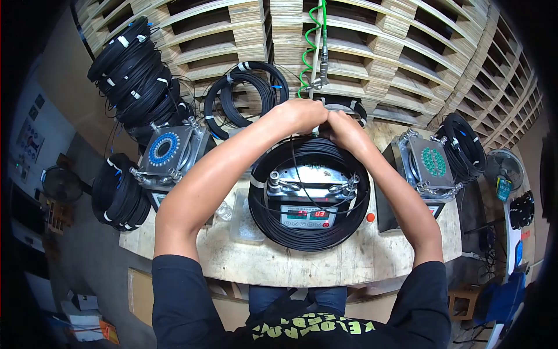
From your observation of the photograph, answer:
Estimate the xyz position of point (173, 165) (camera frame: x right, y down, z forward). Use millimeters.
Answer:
(-301, -32, 427)

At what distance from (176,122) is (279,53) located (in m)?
0.544

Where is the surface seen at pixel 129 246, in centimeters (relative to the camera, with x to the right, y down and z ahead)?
(-71.5, 32.4, 55.6)

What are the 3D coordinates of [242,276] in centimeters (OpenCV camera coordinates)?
(-13.7, 34.5, 54.3)

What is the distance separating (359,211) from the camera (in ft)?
1.369

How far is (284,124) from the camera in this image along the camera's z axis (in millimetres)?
270

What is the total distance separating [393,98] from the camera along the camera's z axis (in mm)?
796

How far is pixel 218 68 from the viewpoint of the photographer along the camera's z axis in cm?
72.7

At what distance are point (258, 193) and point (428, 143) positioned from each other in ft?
1.849

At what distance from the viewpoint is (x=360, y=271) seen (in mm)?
534

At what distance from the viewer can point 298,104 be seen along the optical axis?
0.962 ft

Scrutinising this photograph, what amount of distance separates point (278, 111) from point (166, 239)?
25.3 centimetres

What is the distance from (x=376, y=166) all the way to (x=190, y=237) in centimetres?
33.0

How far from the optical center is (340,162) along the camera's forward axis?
1.211 feet

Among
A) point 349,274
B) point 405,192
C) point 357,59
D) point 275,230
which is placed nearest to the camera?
point 405,192

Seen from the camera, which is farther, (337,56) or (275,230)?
(337,56)

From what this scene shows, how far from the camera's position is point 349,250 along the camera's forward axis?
57.1cm

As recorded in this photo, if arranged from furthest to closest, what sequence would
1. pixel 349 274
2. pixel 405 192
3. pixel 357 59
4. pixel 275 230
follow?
pixel 357 59, pixel 349 274, pixel 275 230, pixel 405 192

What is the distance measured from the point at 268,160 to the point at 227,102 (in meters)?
0.544

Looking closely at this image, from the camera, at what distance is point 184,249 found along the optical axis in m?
0.194

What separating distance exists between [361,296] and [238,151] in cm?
116.0

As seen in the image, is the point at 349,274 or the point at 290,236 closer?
the point at 290,236

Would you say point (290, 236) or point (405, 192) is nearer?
point (405, 192)
